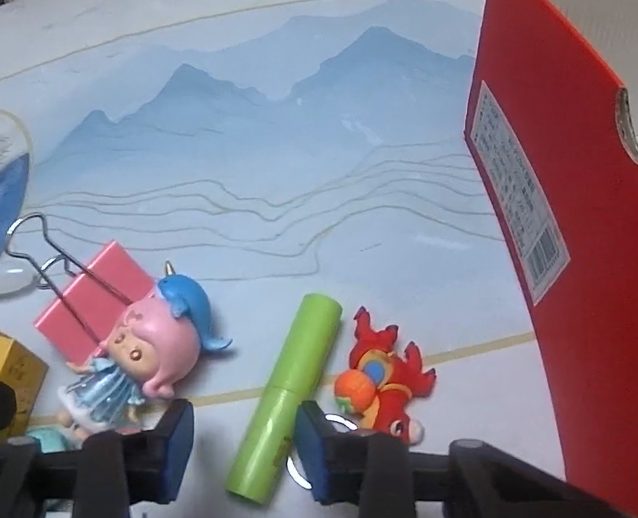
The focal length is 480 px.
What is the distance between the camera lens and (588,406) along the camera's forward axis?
0.150 m

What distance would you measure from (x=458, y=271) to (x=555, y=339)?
2.17 inches

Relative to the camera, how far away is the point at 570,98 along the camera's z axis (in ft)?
0.476

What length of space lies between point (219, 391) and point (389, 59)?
0.758 ft

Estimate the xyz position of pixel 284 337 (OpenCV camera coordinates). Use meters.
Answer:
(-0.014, 0.032, 0.198)

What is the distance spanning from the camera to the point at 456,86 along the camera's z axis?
28.4 centimetres

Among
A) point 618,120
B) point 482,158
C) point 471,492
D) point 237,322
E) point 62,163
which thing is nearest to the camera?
point 471,492

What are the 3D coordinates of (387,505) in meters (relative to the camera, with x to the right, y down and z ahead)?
(0.012, 0.038, 0.069)

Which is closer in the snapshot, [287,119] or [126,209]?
[126,209]

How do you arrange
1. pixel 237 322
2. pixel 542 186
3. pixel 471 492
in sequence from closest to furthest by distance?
pixel 471 492 → pixel 542 186 → pixel 237 322

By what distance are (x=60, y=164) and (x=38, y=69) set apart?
13.5cm

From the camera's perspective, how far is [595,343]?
14.7 centimetres

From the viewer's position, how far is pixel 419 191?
0.238 meters

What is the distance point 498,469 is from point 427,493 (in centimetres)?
1.6

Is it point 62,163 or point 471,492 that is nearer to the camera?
point 471,492

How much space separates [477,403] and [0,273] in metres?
0.228

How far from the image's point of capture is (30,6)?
40.3 cm

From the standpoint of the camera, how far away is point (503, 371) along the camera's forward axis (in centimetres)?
18.8

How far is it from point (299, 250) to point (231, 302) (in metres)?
0.039

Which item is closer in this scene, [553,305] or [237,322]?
[553,305]

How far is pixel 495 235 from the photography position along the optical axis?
224 millimetres

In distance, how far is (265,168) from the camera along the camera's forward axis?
24.9 cm

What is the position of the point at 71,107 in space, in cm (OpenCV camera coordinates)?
(-16.4, -10.7, 29.2)
